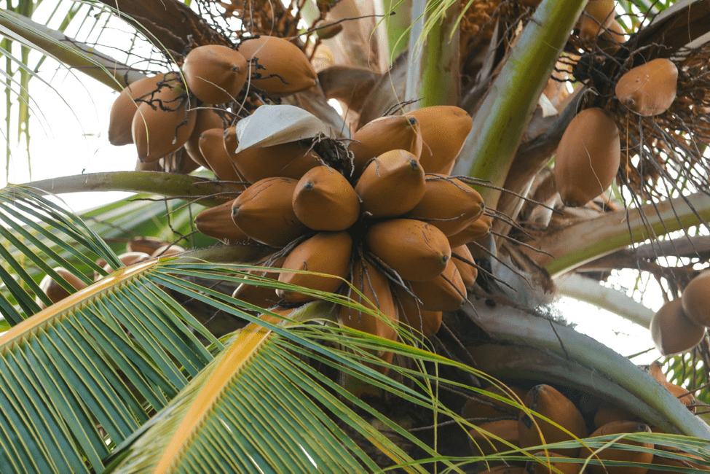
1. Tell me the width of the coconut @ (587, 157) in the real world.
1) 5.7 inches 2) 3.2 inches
1
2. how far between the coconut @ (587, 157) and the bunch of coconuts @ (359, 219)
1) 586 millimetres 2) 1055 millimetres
1
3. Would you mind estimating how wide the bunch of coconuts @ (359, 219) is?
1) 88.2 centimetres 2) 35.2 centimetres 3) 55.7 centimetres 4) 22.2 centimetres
3
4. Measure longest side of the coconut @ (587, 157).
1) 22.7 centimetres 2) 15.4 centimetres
1
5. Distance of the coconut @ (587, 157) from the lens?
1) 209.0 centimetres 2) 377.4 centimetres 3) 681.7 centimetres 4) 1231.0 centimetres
1
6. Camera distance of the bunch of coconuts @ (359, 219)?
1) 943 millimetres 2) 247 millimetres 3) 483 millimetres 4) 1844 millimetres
4
